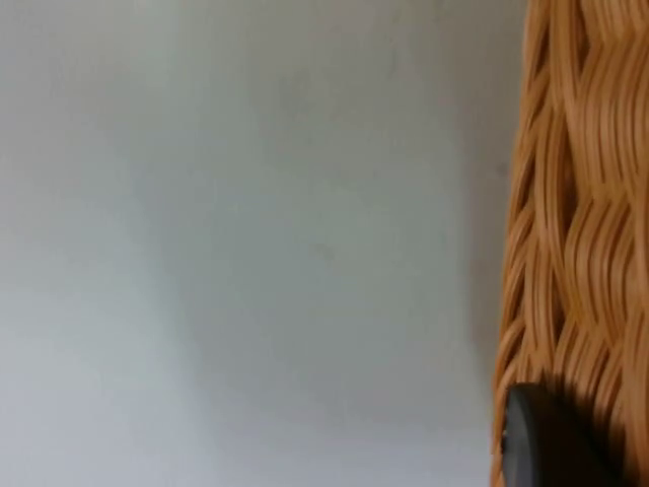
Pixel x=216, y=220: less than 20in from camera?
Yes.

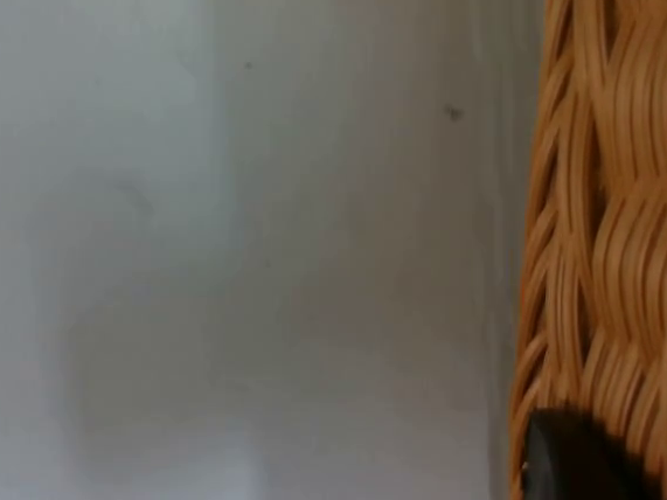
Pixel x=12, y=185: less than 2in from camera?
No.

